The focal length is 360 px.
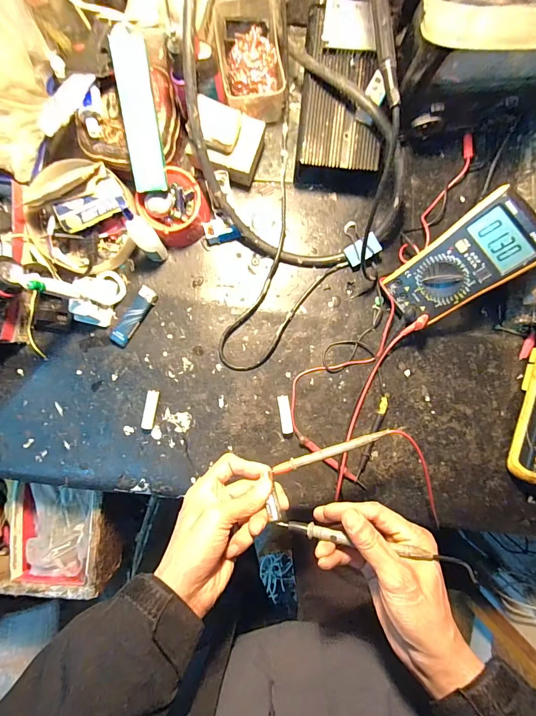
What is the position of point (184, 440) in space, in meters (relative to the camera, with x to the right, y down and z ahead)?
(-0.111, 0.110, 0.484)

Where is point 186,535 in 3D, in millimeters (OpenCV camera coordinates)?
(-74, 161, 330)

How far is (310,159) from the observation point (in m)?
0.43

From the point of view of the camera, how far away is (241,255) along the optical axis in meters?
0.49

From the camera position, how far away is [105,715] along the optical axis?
252mm

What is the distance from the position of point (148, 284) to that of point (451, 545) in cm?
99.8

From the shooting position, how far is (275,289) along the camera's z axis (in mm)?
491

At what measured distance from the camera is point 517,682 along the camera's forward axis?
285mm

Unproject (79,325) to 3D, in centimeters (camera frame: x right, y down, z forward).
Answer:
(-24.9, -4.3, 47.8)

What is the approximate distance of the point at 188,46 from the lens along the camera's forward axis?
349 mm

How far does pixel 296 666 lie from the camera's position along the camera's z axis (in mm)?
397

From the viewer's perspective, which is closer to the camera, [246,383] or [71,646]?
[71,646]

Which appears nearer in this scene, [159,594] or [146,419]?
[159,594]

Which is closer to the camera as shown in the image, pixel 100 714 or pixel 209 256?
pixel 100 714

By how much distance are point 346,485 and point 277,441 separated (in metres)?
0.11

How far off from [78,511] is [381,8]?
2.338 feet

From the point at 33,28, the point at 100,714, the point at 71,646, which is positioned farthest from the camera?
the point at 33,28

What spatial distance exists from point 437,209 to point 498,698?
507 mm

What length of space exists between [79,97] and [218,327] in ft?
0.98

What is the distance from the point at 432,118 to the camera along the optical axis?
0.42m

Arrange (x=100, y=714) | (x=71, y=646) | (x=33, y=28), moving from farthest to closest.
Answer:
(x=33, y=28), (x=71, y=646), (x=100, y=714)

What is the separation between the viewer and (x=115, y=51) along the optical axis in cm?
37.2

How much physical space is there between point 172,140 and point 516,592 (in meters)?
1.09
